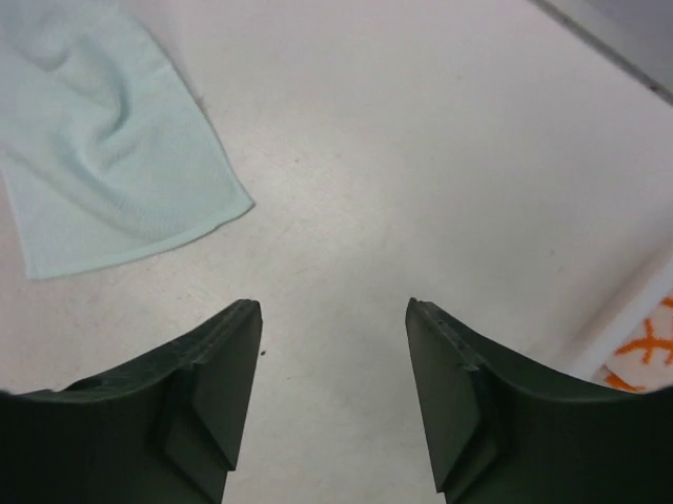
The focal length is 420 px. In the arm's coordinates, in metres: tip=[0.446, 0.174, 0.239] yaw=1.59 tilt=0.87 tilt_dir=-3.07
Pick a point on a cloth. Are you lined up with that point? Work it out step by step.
Cloth: pixel (638, 366)
Where the gripper would land, going straight down: (343, 272)
Offset right in the image ≈ 0.220 m
Offset up in the image ≈ -0.064 m
Image right, in the arm's axes = (cos(yaw), sin(yaw)) = (cos(1.59), sin(1.59)) = (-0.019, 1.000)
Image up, in the arm's axes = (-sin(yaw), cos(yaw)) = (-1.000, -0.019)
Move = offset right * image right + offset up * image up = 0.220 * (-0.019, 1.000) + (-0.064) * (-1.000, -0.019) = (0.060, 0.221) m
New position = tip + move = (0.446, 0.174) + (0.060, 0.221) = (0.506, 0.395) m
Length of the move = sqrt(0.060^2 + 0.221^2) = 0.229 m
Lined up (within 0.02 m)? 0.229 >= 0.02, so no
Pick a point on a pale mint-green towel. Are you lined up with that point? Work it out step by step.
Pale mint-green towel: pixel (118, 173)
Where the gripper would land, going straight down: (343, 272)
Offset right in the image ≈ -0.218 m
Offset up in the image ≈ 0.092 m
Image right, in the arm's axes = (cos(yaw), sin(yaw)) = (cos(1.59), sin(1.59)) = (-0.019, 1.000)
Image up, in the arm's axes = (-sin(yaw), cos(yaw)) = (-1.000, -0.019)
Move = offset right * image right + offset up * image up = -0.218 * (-0.019, 1.000) + 0.092 * (-1.000, -0.019) = (-0.088, -0.220) m
New position = tip + move = (0.446, 0.174) + (-0.088, -0.220) = (0.358, -0.046) m
Length of the move = sqrt((-0.088)^2 + (-0.220)^2) = 0.237 m
Lined up (within 0.02 m)? 0.237 >= 0.02, so no
